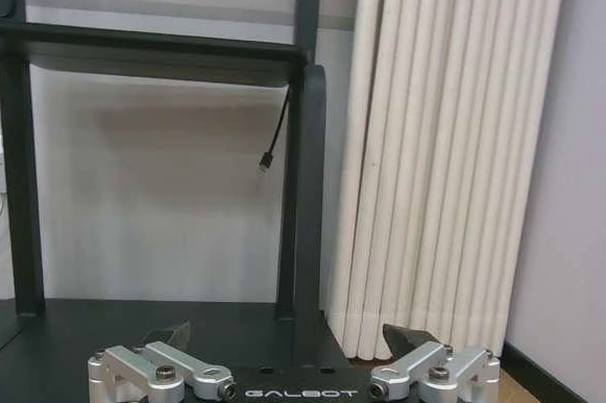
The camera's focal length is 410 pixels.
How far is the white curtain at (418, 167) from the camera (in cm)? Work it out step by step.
Real size ≈ 37.2 cm
Opposite edges: (343, 160), (530, 179)
Size in pixels = √((530 − 343)² + (179 − 160)²) = 188 px
Distance = focal length × real size / size in pixels = 410 × 37.2 / 188 = 81.1 cm
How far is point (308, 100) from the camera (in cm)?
64.8
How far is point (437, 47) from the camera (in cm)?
73.4
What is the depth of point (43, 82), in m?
0.85
